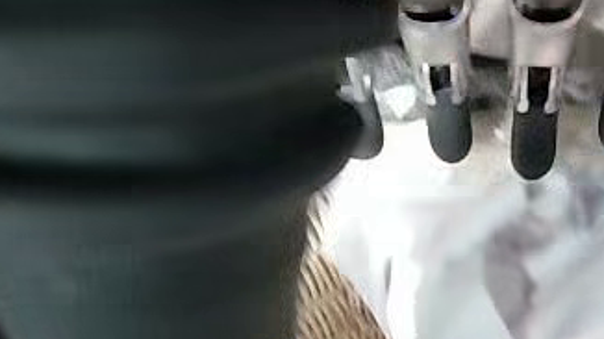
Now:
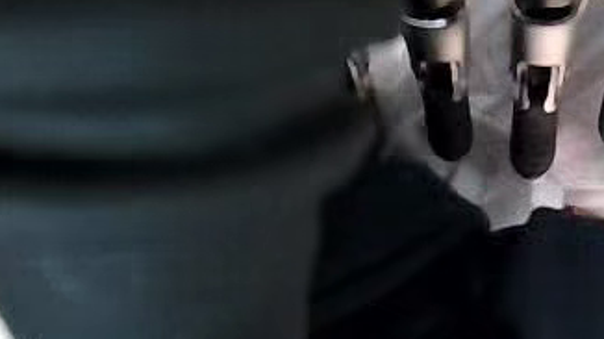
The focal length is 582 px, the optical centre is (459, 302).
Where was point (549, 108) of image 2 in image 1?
on the gripper
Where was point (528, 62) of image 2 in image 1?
on the gripper
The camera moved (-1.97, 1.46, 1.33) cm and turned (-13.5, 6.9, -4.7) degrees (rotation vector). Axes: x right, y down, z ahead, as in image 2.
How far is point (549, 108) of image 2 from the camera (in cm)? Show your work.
Match in image 1: it moves with the camera, so can't triangulate
Estimated depth ≈ 13.4 cm
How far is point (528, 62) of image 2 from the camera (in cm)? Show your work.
Match in image 1: it moves with the camera, so can't triangulate
Estimated depth ≈ 12.0 cm
